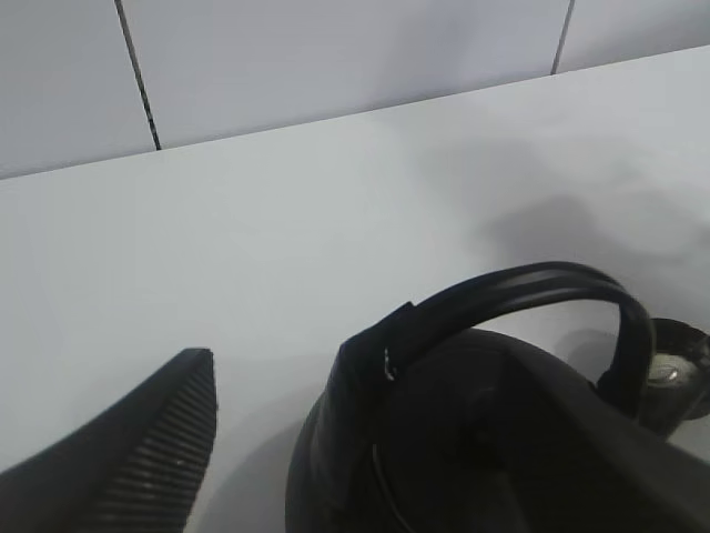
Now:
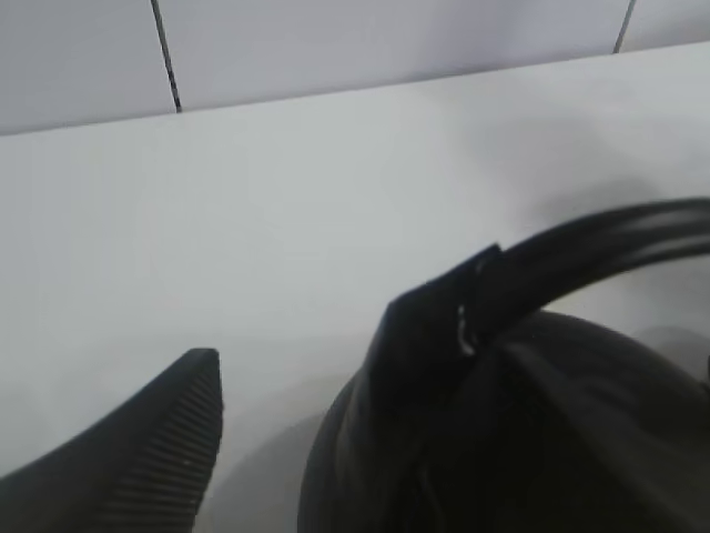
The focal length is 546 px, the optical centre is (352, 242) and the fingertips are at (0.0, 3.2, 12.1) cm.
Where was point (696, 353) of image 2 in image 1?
[607, 351]
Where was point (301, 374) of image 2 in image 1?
[283, 388]
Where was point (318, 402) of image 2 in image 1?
[299, 411]
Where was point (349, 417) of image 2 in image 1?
[319, 425]
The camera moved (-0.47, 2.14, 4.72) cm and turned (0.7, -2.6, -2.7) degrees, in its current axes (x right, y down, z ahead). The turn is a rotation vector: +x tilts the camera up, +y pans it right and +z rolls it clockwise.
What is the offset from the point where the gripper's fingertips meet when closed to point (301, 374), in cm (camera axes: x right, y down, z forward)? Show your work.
In image 1: (283, 388)
Lens distortion: small
Without the rotation = (283, 388) rotated by (-0.7, 2.6, 2.7) degrees = (301, 392)
Parallax in y = 392 − 374 = 18 px
Pixels from centre = 392 − 242 = 150 px
Depth = (focal length × move down − pixels from centre × move ahead) / parallax = (546 × 2.14 − 150 × 4.72) / 18 = (1168.44 − 708) / 18 = 460.44 / 18 = 25.6 cm
Right of the camera = (x − centre x) × depth / focal length = (301 − 352) × 25.6 / 546 = -2.4 cm
Down from the camera = (y − centre y) × depth / focal length = (374 − 242) × 25.6 / 546 = 6.2 cm
Offset = (right, down, depth) − fingertips = (-2.4, 6.2, 25.6) − (0.0, 3.2, 12.1) = (-2.4, 3.0, 13.5) cm
If I closed now, would that point be between the fingertips? no
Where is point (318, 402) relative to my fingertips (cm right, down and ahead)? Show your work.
In image 1: (299, 411)
Lens distortion: small
Without the rotation = (299, 411) rotated by (-0.7, 2.6, 2.7) degrees = (316, 416)
Parallax in y = 416 − 402 = 14 px
Pixels from centre = 416 − 242 = 174 px
Depth = (focal length × move down − pixels from centre × move ahead) / parallax = (546 × 2.14 − 174 × 4.72) / 14 = (1168.44 − 821.28) / 14 = 347.16 / 14 = 24.8 cm
Right of the camera = (x − centre x) × depth / focal length = (318 − 352) × 24.8 / 546 = -1.5 cm
Down from the camera = (y − centre y) × depth / focal length = (402 − 242) × 24.8 / 546 = 7.3 cm
Offset = (right, down, depth) − fingertips = (-1.5, 7.3, 24.8) − (0.0, 3.2, 12.1) = (-1.5, 4.1, 12.7) cm
If I closed now, would that point be between the fingertips? no
